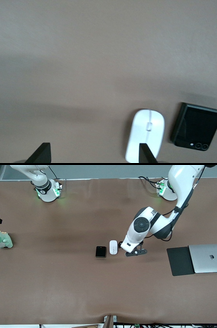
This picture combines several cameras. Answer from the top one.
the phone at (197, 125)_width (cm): 8
